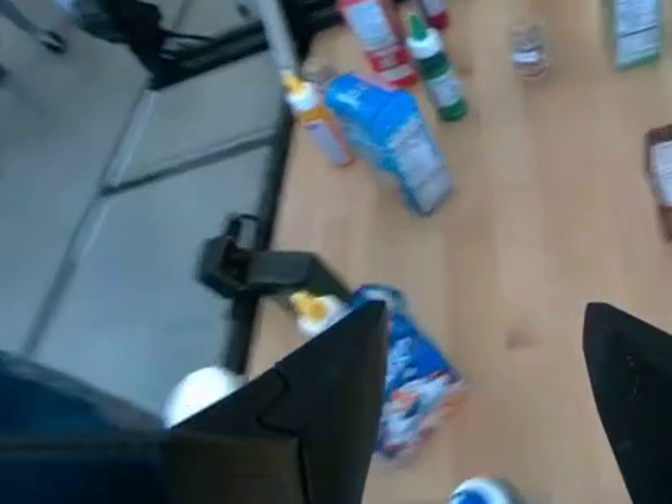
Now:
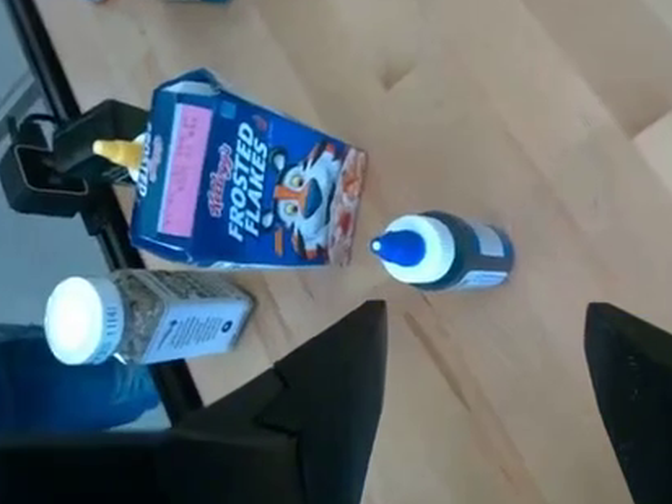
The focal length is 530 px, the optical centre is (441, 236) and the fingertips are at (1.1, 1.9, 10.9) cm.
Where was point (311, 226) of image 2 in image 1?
[401, 427]
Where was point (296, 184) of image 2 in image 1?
[408, 392]
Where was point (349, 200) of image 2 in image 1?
[437, 419]
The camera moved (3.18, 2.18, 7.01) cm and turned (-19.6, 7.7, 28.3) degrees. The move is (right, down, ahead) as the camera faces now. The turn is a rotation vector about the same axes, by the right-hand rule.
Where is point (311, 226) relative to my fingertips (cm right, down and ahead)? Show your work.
Same point in image 1: (401, 427)
Lens distortion: small
Without the rotation = (401, 427) rotated by (19.6, -7.7, -28.3) degrees = (383, 259)
Parallax in x = 383 − 311 = 72 px
Pixels from centre = 383 − 441 = -58 px
Depth = (focal length × move right − pixels from centre × move ahead) / parallax = (530 × 3.18 − (-58) × 7.01) / 72 = (1685.4 − (-406.58)) / 72 = 2091.98 / 72 = 29.1 cm
Right of the camera = (x − centre x) × depth / focal length = (311 − 441) × 29.1 / 530 = -7.1 cm
Down from the camera = (y − centre y) × depth / focal length = (226 − 236) × 29.1 / 530 = -0.5 cm
Offset = (right, down, depth) − fingertips = (-7.1, -0.5, 29.1) − (1.1, 1.9, 10.9) = (-8.2, -2.4, 18.2) cm
Is that point where the fingertips would close? no
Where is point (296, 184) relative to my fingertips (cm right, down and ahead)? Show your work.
Same point in image 1: (408, 392)
Lens distortion: small
Without the rotation = (408, 392) rotated by (19.6, -7.7, -28.3) degrees = (373, 228)
Parallax in x = 373 − 296 = 77 px
Pixels from centre = 373 − 441 = -68 px
Depth = (focal length × move right − pixels from centre × move ahead) / parallax = (530 × 3.18 − (-68) × 7.01) / 77 = (1685.4 − (-476.68)) / 77 = 2162.08 / 77 = 28.1 cm
Right of the camera = (x − centre x) × depth / focal length = (296 − 441) × 28.1 / 530 = -7.7 cm
Down from the camera = (y − centre y) × depth / focal length = (184 − 236) × 28.1 / 530 = -2.8 cm
Offset = (right, down, depth) − fingertips = (-7.7, -2.8, 28.1) − (1.1, 1.9, 10.9) = (-8.8, -4.7, 17.2) cm
Is that point where the fingertips would close? no
